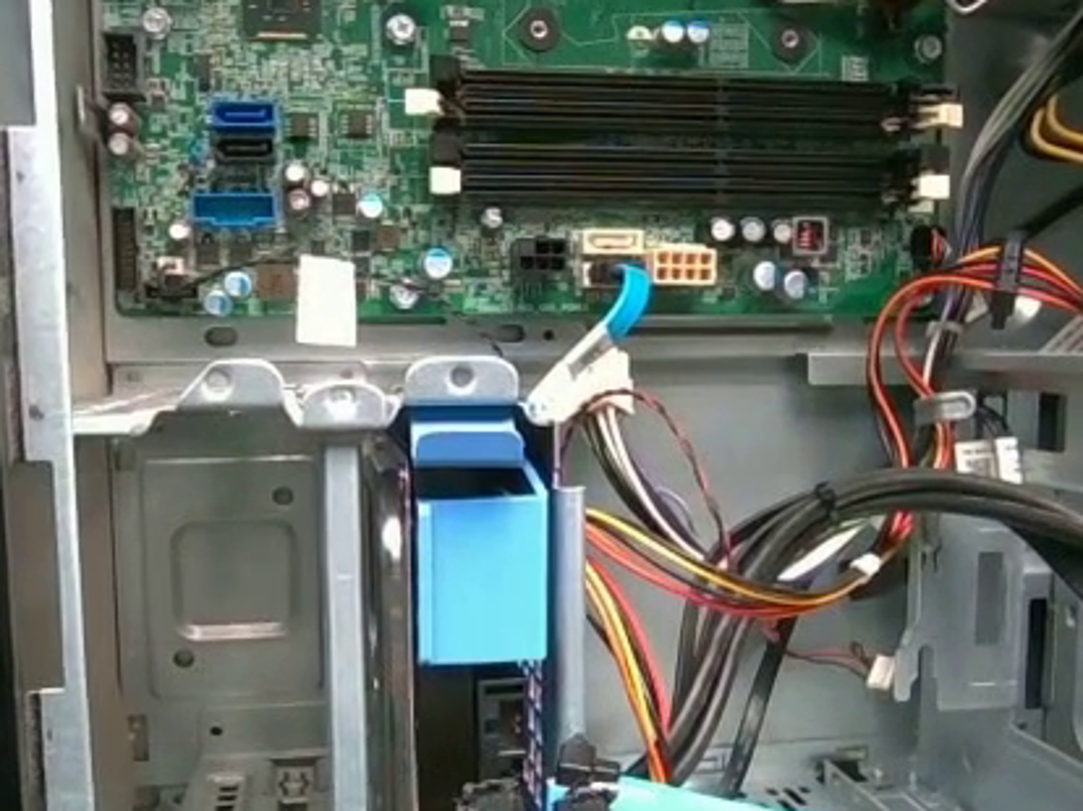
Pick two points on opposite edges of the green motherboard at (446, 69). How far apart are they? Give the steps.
Physical size ≈ 25.1 cm
Edge pixels: (100, 69), (940, 69)
Apparent size = 940 - 100 = 840 px
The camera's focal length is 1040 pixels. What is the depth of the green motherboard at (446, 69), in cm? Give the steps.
Depth = focal length × physical size / apparent size = 1040 × 25.1 / 840 = 31.1 cm
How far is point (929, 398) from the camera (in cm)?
30.4
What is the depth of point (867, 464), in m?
0.344
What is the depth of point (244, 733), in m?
0.324
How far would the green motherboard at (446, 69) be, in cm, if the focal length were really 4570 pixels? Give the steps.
Depth = focal length × physical size / apparent size = 4570 × 25.1 / 840 = 136.6 cm
